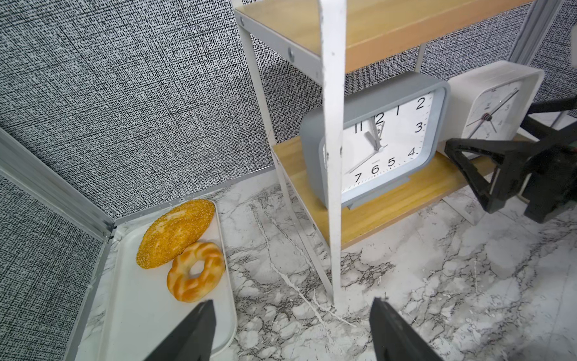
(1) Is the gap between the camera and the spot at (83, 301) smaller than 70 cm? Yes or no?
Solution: yes
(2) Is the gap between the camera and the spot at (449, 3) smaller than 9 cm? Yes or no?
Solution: no
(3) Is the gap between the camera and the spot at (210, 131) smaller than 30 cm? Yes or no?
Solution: no
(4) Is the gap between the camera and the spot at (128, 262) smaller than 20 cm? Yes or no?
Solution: no
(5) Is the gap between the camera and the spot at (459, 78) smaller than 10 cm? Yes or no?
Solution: no
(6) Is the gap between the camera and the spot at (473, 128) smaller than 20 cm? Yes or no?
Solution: no
